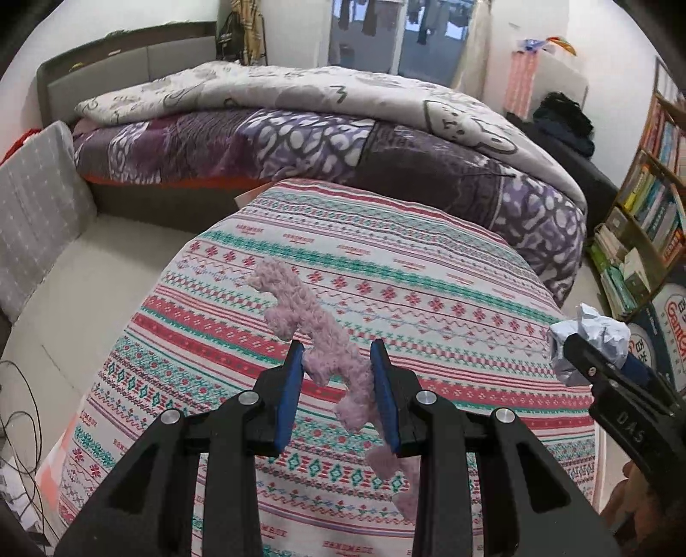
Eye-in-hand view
The depth of the patterned tablecloth @ [429, 265] is 12.6 inches.
The distance between the lens and pixel [499, 220] is 16.3 inches.
Between pixel [479, 82] and pixel [311, 244], the one more in the foreground is pixel [311, 244].
The actual distance between pixel [235, 130] and pixel [499, 220] is close to 21.8 inches.
The range from the camera to pixel [122, 251] is 26.2 inches.
Pixel [340, 283] sits 11.8 inches from the camera.
Pixel [239, 66] lies at roughly 50.5 inches from the camera.
Along the camera's viewing axis, pixel [235, 130] is 17.9 inches out.
